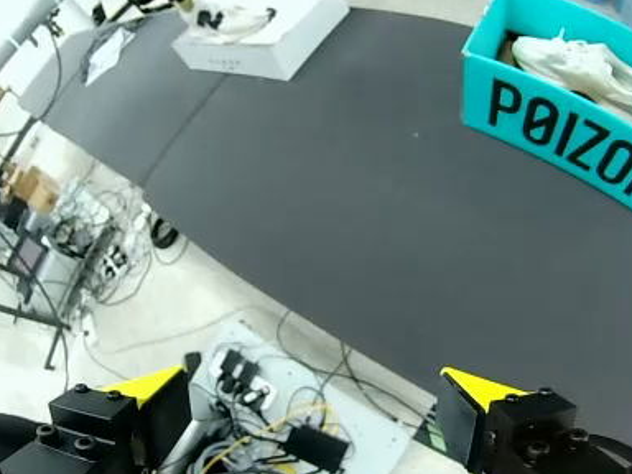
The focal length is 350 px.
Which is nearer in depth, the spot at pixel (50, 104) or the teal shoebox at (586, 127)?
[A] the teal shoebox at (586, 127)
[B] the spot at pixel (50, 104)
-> A
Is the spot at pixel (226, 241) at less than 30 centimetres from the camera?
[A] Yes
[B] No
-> B
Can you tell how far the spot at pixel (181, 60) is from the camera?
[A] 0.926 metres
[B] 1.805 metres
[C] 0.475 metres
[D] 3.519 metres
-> A
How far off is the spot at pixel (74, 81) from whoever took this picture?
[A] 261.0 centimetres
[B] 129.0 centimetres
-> B
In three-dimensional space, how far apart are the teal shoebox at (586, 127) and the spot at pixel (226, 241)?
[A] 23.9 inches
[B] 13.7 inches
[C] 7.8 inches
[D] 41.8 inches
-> A
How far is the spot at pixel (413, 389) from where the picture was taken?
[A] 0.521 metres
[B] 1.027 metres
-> B
